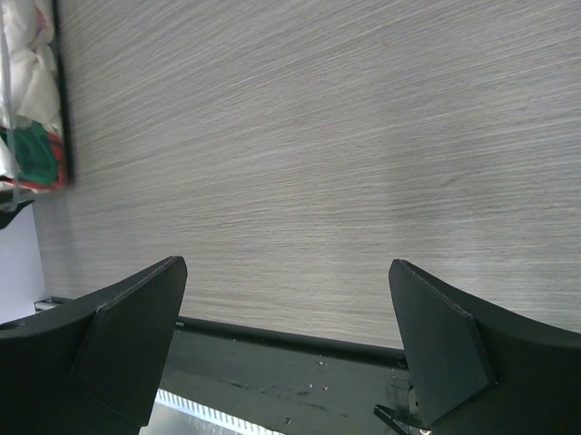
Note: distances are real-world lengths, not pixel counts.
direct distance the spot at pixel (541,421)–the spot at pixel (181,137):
45.0 centimetres
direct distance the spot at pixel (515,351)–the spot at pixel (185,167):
43.5 centimetres
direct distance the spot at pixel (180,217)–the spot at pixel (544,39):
41.2 centimetres
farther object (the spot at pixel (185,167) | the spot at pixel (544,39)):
The spot at pixel (185,167)
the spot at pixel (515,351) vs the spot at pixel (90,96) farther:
The spot at pixel (90,96)
